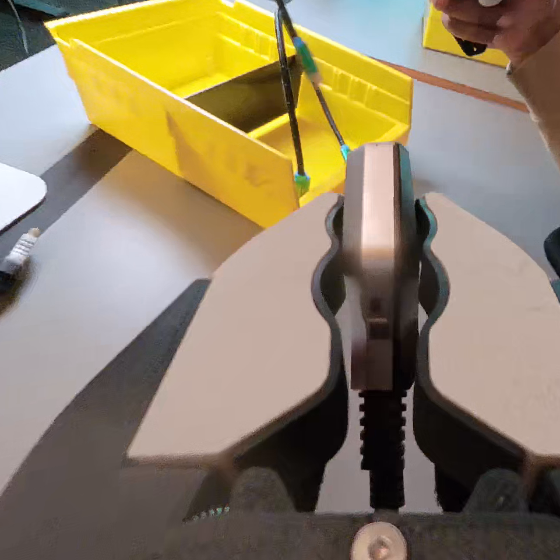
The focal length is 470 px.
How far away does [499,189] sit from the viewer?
1.692 feet

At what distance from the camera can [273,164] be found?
1.226ft

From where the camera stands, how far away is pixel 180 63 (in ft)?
1.889

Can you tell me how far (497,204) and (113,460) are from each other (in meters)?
0.518

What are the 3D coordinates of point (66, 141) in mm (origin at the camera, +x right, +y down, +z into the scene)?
(-205, -146, 518)

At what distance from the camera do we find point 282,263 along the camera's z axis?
0.331 ft

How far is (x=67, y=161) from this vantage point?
498mm

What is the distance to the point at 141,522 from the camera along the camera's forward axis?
2.52 inches

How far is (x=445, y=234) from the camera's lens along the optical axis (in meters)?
0.101

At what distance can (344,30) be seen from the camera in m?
0.744

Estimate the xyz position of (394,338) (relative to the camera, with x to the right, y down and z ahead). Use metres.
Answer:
(0.027, 0.013, 0.107)

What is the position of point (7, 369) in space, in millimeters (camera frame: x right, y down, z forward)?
(-168, 52, 360)

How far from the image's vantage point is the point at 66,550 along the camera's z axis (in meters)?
0.063
